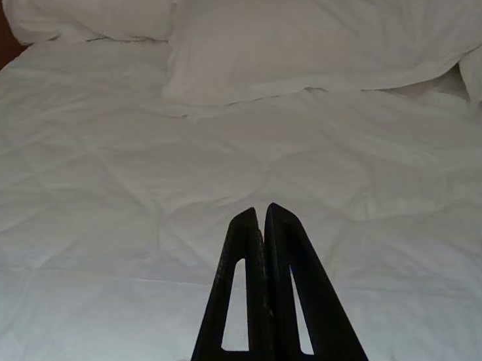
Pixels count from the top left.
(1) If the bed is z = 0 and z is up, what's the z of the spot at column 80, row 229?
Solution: ~0.000 m
